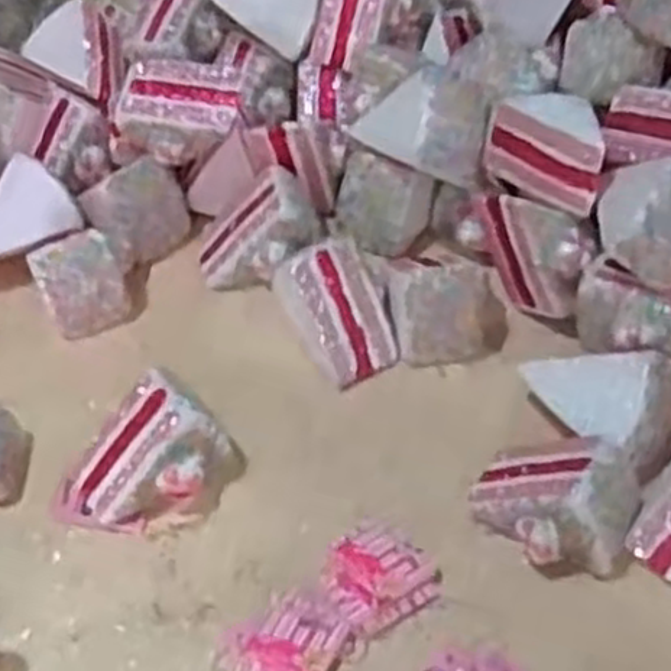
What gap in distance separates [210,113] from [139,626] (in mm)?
342

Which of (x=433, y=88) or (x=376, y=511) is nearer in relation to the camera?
(x=376, y=511)

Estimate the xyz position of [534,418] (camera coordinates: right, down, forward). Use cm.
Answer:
(12.6, 5.3, 67.2)

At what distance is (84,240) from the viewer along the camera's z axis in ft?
2.347

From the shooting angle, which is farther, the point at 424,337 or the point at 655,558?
the point at 424,337

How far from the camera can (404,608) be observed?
59.2 centimetres

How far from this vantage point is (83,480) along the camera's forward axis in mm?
640

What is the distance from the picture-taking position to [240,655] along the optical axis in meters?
0.576

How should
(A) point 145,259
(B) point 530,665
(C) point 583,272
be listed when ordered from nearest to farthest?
(B) point 530,665 → (C) point 583,272 → (A) point 145,259

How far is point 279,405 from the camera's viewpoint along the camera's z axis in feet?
2.251

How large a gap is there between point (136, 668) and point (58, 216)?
33.5cm

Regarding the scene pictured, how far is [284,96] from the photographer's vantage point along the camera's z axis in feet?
2.764

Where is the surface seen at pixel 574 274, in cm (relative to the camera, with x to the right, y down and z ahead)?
(15.1, -3.8, 67.1)

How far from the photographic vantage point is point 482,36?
762mm

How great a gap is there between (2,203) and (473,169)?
0.330 meters

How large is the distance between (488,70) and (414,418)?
0.815 feet

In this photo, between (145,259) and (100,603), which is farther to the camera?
(145,259)

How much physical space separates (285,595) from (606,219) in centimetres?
29.7

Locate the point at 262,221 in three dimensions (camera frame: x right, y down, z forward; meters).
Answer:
(-0.051, -0.078, 0.731)

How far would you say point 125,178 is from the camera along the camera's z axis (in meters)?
0.740

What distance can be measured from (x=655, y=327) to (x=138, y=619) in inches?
13.81

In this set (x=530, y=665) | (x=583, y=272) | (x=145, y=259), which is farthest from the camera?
(x=145, y=259)

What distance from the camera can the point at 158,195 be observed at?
2.448 feet
